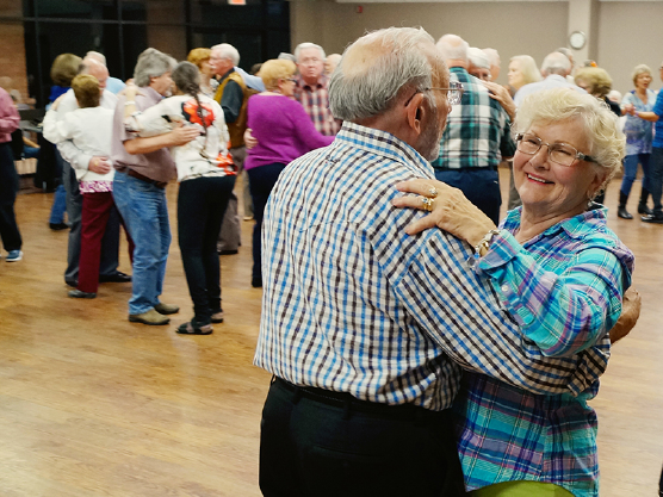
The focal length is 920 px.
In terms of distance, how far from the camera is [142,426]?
12.3ft

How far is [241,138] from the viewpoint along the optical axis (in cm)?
654

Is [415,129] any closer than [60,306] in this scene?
Yes

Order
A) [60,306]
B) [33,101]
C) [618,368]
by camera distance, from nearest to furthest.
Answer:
[618,368], [60,306], [33,101]

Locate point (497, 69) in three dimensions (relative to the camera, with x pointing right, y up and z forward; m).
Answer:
(1.37, 1.48, 7.46)

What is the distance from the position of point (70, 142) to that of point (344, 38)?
36.5 feet

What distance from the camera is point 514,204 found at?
763 centimetres

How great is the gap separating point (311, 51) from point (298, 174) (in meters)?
4.54

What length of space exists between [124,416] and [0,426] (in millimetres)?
472

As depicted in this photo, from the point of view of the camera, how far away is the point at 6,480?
3.32 metres

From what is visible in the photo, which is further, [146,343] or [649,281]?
[649,281]

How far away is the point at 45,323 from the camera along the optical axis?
5.32 m

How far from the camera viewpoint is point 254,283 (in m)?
6.02

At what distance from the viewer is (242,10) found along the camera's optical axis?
50.4 ft

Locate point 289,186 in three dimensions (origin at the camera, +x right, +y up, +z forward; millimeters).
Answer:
(-71, 106, 1581)

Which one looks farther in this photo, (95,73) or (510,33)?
(510,33)

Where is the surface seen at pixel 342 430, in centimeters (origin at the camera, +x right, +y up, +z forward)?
(2, -30, 152)

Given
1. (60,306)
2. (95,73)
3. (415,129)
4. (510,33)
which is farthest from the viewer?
(510,33)

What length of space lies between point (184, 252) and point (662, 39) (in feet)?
36.5

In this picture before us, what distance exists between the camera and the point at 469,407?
1.61 m

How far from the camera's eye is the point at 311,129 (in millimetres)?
5366

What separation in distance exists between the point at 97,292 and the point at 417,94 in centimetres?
480

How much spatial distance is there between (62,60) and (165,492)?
201 inches
